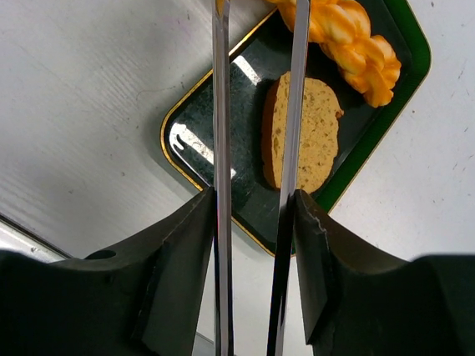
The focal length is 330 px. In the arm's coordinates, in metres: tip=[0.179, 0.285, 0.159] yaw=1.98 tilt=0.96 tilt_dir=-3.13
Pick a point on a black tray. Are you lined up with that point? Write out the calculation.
Black tray: pixel (260, 59)
Going straight down, the gripper lands at: (182, 176)
Offset right in the image ≈ 0.076 m
Offset up in the image ≈ 0.105 m
Image right, in the arm's axes = (cos(yaw), sin(yaw)) = (cos(1.98), sin(1.98)) = (-0.398, 0.917)
Image up, in the arm's axes = (-sin(yaw), cos(yaw)) = (-0.917, -0.398)
Move = offset right · image right + offset up · image up = 0.076 · (-0.398, 0.917) + 0.105 · (-0.917, -0.398) = (-0.127, 0.028) m
New position = tip + move = (0.179, 0.285) + (-0.127, 0.028) = (0.052, 0.313) m
Length of the move = √((-0.127)² + 0.028²) = 0.130 m
Lined up (within 0.02 m)? 0.130 ≥ 0.02, so no
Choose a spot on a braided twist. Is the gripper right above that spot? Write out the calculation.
Braided twist: pixel (340, 24)
Going straight down, the gripper lands at: (182, 176)
Offset right in the image ≈ 0.135 m
Offset up in the image ≈ 0.135 m
Image right, in the arm's axes = (cos(yaw), sin(yaw)) = (cos(1.98), sin(1.98)) = (-0.398, 0.917)
Image up, in the arm's axes = (-sin(yaw), cos(yaw)) = (-0.917, -0.398)
Move = offset right · image right + offset up · image up = 0.135 · (-0.398, 0.917) + 0.135 · (-0.917, -0.398) = (-0.178, 0.070) m
New position = tip + move = (0.179, 0.285) + (-0.178, 0.070) = (0.001, 0.355) m
Length of the move = √((-0.178)² + 0.070²) = 0.191 m
Lined up (within 0.02 m)? 0.191 ≥ 0.02, so no
